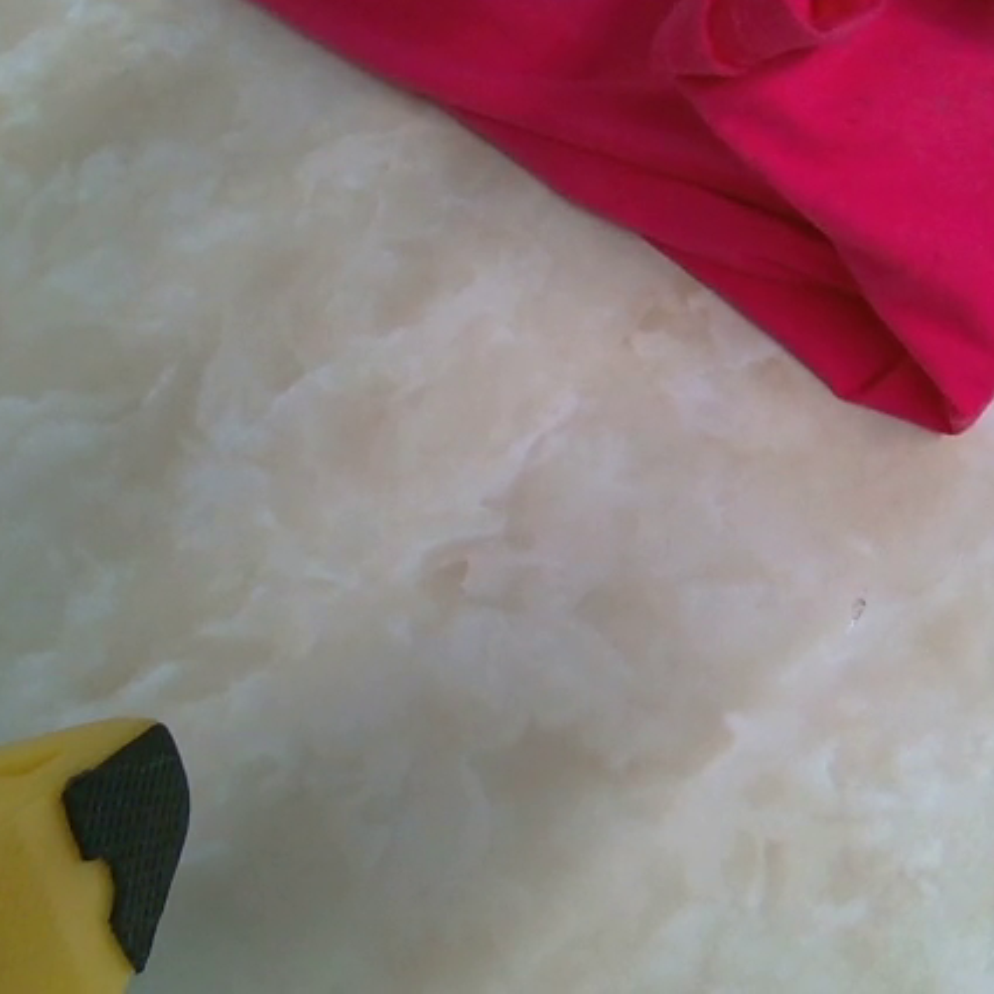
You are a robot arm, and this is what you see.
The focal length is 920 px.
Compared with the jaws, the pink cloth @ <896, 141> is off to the right.
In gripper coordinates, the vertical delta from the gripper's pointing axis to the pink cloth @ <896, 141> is 0.04 m up.
